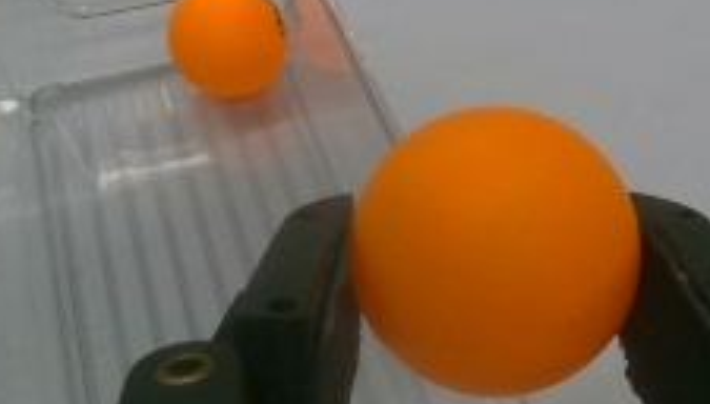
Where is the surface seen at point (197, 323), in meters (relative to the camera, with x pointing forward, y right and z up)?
(0.211, -0.047, -0.037)

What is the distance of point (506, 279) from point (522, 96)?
20.5cm

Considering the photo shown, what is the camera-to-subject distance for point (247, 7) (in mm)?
232

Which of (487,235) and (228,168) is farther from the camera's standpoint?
(228,168)

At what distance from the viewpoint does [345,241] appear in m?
0.091

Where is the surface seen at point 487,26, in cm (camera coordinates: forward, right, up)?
(28.4, 5.6, 7.4)

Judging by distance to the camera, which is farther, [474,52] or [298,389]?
[474,52]

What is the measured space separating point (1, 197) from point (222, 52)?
87mm

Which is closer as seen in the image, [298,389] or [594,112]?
[298,389]

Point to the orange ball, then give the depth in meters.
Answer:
(490, 250), 0.070 meters

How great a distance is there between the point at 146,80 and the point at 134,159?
0.036m

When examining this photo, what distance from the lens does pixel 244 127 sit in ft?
0.834

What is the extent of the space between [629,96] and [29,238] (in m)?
0.221

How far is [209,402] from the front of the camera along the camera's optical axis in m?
0.065

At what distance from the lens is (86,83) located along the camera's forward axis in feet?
0.870

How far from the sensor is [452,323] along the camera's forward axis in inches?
2.85

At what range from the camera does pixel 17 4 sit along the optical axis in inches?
9.32

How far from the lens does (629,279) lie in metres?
0.078
